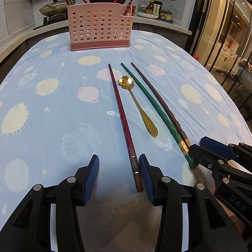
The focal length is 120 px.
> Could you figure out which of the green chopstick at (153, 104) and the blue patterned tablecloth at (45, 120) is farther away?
green chopstick
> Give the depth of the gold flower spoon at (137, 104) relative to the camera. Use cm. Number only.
17.7
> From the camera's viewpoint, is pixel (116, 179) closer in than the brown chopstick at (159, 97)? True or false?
True.
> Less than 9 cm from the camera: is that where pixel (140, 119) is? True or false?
False.
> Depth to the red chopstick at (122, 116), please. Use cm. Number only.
16.0
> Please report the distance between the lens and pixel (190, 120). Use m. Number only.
0.176
